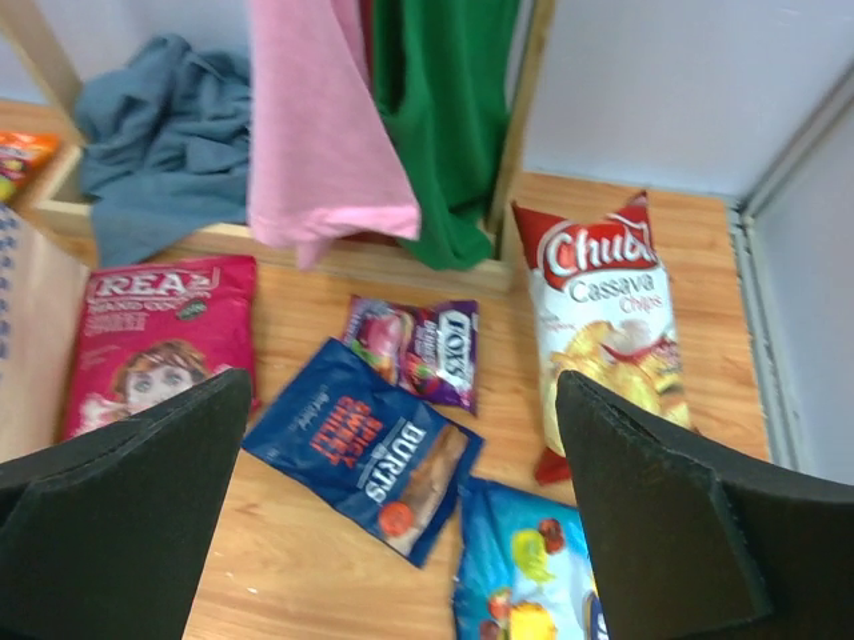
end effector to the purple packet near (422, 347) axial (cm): 24
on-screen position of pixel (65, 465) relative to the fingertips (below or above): below
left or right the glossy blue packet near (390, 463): left
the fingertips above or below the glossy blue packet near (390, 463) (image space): above
